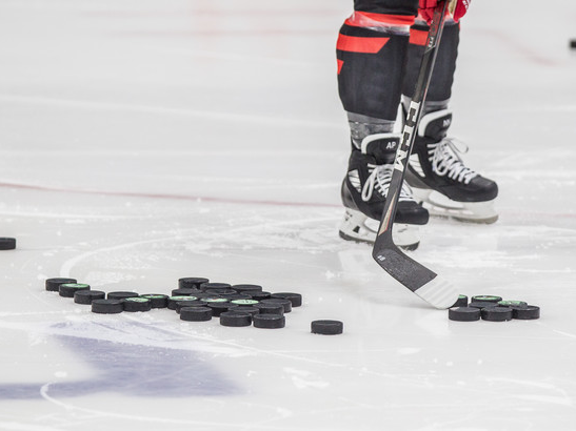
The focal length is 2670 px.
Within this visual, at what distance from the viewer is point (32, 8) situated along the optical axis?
57.6ft

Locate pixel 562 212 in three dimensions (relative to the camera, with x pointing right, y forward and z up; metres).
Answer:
(0.72, 6.98, 0.01)

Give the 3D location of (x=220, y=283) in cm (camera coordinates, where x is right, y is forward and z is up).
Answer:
(-13, 502, -13)

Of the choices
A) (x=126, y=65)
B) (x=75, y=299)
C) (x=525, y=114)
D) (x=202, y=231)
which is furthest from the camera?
(x=126, y=65)

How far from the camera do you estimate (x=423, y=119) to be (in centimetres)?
674

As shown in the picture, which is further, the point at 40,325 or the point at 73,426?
the point at 40,325

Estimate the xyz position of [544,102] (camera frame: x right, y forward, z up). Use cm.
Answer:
(103, 1070, 45)

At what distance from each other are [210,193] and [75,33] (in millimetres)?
7607

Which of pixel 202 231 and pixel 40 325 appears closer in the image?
pixel 40 325

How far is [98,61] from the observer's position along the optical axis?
1262 centimetres

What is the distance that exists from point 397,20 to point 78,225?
0.98 metres

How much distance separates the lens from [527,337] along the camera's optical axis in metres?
4.32

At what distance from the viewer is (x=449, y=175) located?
267 inches

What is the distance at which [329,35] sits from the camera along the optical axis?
15414 mm

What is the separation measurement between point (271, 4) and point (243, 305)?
1485cm

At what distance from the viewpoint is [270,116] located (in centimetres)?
994

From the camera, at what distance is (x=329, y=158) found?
28.0 feet

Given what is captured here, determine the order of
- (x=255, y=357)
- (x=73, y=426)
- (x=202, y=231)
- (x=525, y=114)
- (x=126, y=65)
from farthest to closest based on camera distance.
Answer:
(x=126, y=65) → (x=525, y=114) → (x=202, y=231) → (x=255, y=357) → (x=73, y=426)

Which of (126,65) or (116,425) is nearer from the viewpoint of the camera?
(116,425)

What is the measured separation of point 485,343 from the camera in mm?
4250

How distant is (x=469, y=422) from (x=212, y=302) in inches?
49.9

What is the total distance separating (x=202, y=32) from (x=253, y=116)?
581cm

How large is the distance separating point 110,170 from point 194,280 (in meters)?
3.01
